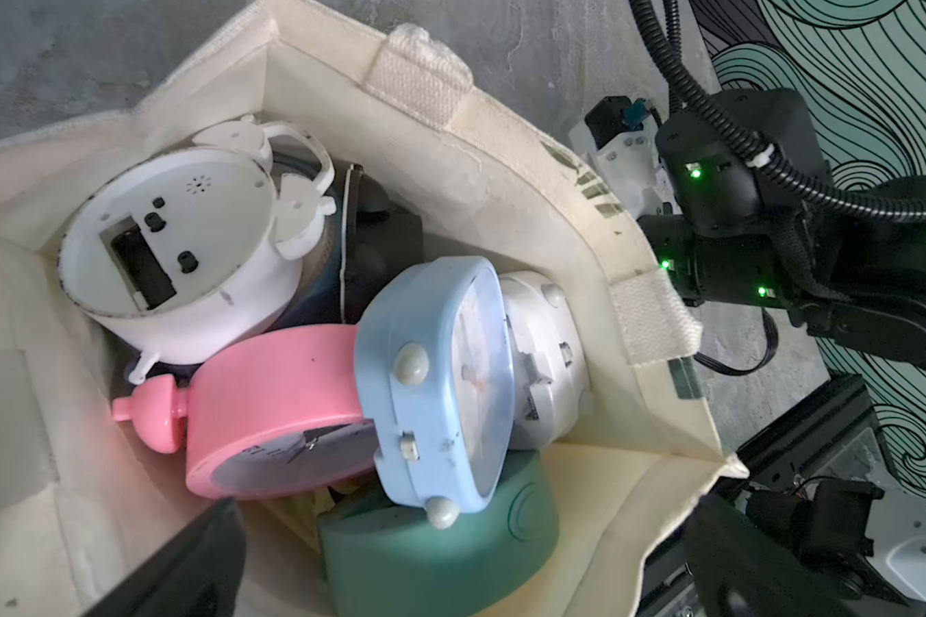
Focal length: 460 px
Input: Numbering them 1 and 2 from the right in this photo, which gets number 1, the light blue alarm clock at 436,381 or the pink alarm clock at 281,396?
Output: the light blue alarm clock
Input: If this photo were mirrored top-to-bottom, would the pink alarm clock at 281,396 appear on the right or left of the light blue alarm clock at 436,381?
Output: left
